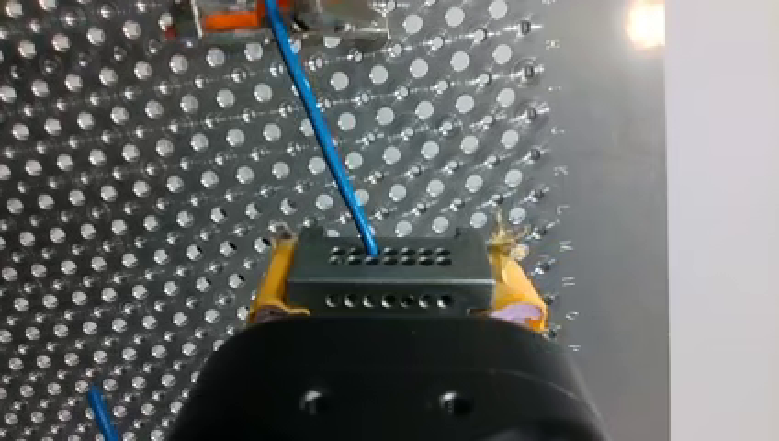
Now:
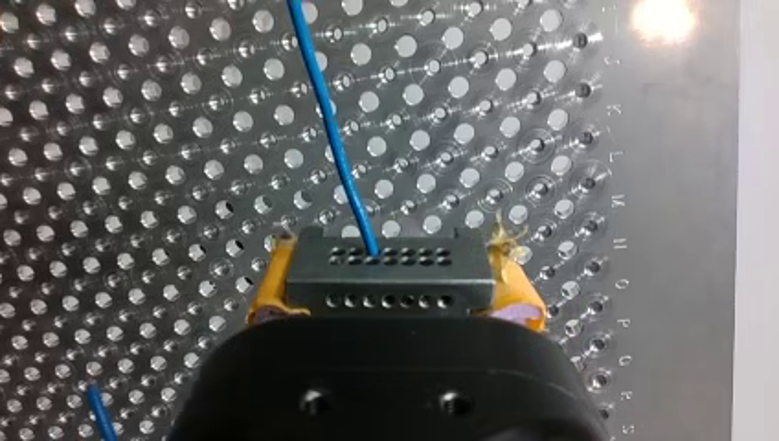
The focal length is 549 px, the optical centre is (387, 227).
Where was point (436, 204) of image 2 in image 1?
[406, 211]
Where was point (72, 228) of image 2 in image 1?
[82, 231]
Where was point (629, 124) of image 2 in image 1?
[571, 143]
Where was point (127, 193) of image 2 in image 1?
[131, 200]
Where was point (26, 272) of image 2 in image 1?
[40, 270]
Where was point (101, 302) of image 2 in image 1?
[108, 297]
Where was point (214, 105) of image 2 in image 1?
[210, 123]
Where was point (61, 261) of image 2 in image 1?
[71, 260]
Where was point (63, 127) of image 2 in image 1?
[75, 141]
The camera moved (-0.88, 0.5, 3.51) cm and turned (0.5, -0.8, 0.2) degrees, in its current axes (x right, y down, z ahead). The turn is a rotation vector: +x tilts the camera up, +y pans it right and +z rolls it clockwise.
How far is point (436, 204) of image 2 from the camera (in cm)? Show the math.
In image 1: (406, 211)
Lens distortion: small
Corrected for the turn = (406, 211) rotated by (-0.5, 0.8, -0.2) degrees = (414, 216)
Shift in x = 414 - 436 = -22 px
Pixels from centre = 414 - 387 = 27 px
Depth = (focal length × move right - pixels from centre × move ahead) / shift = (549 × (-0.88) - 27 × 3.51) / (-22) = (-483.12 - 94.77) / (-22) = -577.89 / (-22) = 26.3 cm
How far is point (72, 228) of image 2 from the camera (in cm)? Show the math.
In image 1: (82, 231)
Lens distortion: small
Corrected for the turn = (82, 231) rotated by (-0.5, 0.8, -0.2) degrees = (92, 237)
Shift in x = 92 - 72 = 20 px
Pixels from centre = 92 - 387 = -295 px
Depth = (focal length × move right - pixels from centre × move ahead) / shift = (549 × (-0.88) - (-295) × 3.51) / 20 = (-483.12 - (-1035.45)) / 20 = 552.33 / 20 = 27.6 cm
